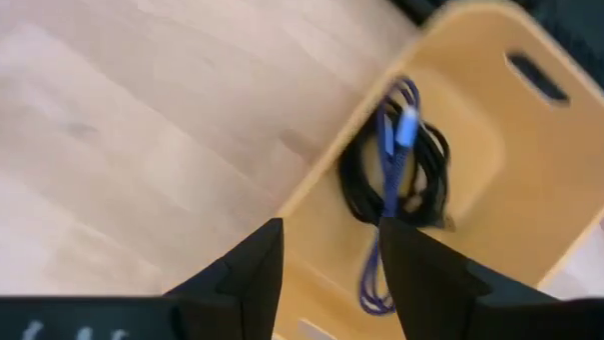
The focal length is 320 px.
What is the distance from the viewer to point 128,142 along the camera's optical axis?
0.700ft

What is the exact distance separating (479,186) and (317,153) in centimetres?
12.2

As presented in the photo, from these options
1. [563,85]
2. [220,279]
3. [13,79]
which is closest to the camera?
[220,279]

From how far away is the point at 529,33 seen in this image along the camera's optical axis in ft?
0.530

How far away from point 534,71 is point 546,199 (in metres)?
0.077

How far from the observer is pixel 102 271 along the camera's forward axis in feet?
0.736

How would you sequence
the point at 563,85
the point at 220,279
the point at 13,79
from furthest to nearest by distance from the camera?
the point at 13,79
the point at 563,85
the point at 220,279

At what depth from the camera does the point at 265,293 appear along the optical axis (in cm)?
7.6

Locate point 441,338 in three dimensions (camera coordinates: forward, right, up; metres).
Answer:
(0.068, 0.030, -0.036)

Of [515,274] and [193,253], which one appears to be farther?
[193,253]

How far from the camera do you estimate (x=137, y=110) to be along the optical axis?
0.691 ft

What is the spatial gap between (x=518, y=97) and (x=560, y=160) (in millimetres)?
46

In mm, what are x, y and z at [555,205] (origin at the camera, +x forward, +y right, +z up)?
(190, 150, -21)

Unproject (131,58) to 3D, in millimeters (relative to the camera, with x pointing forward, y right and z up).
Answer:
(206, -110, 72)

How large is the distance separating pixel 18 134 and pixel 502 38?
0.296 m

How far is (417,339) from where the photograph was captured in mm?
78

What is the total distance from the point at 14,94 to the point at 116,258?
0.124 m

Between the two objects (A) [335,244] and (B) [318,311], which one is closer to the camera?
(B) [318,311]

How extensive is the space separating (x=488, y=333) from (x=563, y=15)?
26.7cm

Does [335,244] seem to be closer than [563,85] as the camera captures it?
No

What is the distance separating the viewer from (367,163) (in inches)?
9.08

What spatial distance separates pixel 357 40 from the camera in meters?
0.219

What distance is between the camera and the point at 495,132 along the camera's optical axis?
0.229m
